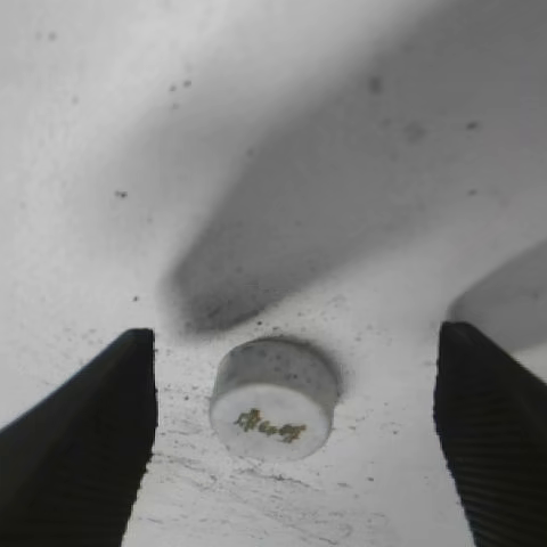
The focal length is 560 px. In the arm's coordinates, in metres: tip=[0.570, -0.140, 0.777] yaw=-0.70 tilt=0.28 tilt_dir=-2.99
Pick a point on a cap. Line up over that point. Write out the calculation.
Cap: at (275, 398)
Going straight down, the gripper lands at: (299, 366)
Error right in the image ~ -0.005 m
Error up in the image ~ -0.007 m
Image right, in the arm's axes = (cos(yaw), sin(yaw)) = (cos(-0.70), sin(-0.70)) = (0.765, -0.644)
Image up, in the arm's axes = (-sin(yaw), cos(yaw)) = (0.644, 0.765)
Move = error right * image right + error up * image up = -0.005 * (0.765, -0.644) + (-0.007) * (0.644, 0.765) = (-0.008, -0.002) m
Target = tip + move = (0.570, -0.140) + (-0.008, -0.002) = (0.562, -0.142) m
Distance to move = sqrt((-0.008)**2 + (-0.002)**2) = 0.008 m
Lined up before the move (within 0.02 m)? 0.008 < 0.02, so yes
